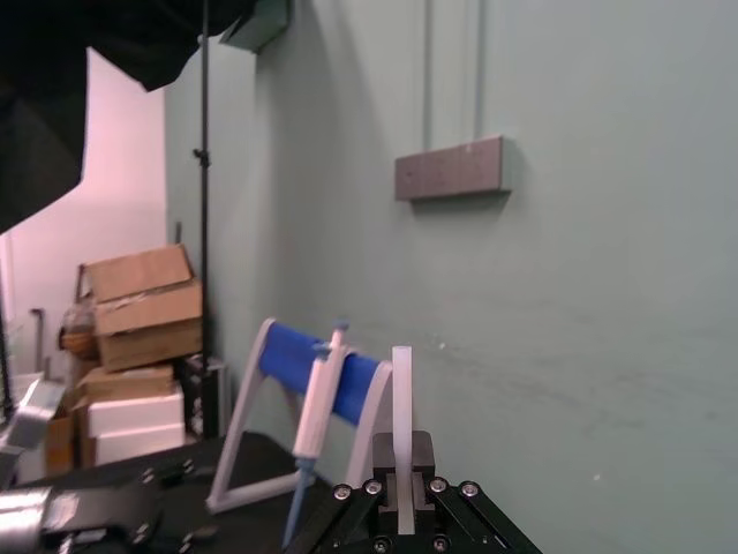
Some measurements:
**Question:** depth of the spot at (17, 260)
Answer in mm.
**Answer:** Somewhere near 2188 mm.

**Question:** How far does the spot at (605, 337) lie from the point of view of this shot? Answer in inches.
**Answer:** The depth is 25.6 in.

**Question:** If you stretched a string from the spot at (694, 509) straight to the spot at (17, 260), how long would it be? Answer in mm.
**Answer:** Roughly 2711 mm.

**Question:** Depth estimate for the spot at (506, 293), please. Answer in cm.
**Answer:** About 77.9 cm from the camera.

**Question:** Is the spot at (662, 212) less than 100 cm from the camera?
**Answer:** Yep

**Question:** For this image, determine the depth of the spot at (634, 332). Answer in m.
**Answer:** Depth: 0.620 m.

